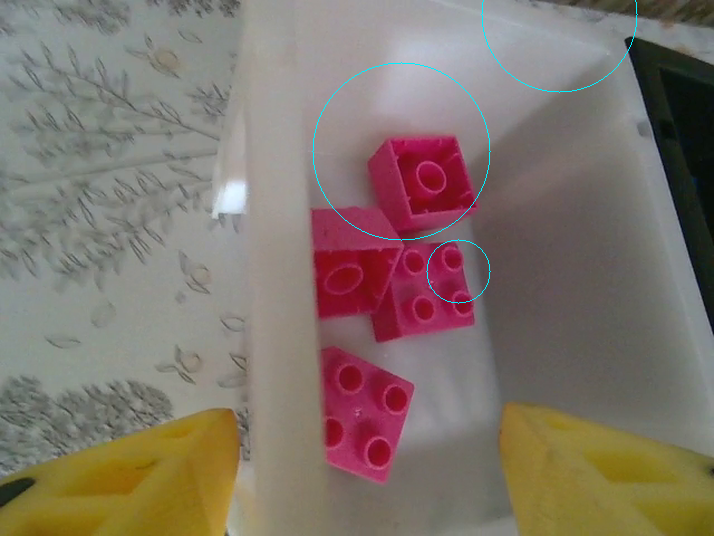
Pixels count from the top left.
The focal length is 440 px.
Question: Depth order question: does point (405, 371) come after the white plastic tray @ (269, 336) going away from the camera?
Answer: yep

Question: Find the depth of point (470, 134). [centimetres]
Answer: 16.7 centimetres

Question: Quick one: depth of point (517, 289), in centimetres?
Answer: 16.9 centimetres

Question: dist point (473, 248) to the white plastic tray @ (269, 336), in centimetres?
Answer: 13.1 centimetres

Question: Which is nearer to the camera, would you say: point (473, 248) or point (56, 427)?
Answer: point (56, 427)

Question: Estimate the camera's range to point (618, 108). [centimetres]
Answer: 13.1 centimetres

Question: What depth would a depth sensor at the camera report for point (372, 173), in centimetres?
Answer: 17.3 centimetres

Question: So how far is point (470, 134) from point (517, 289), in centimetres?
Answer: 6.3 centimetres

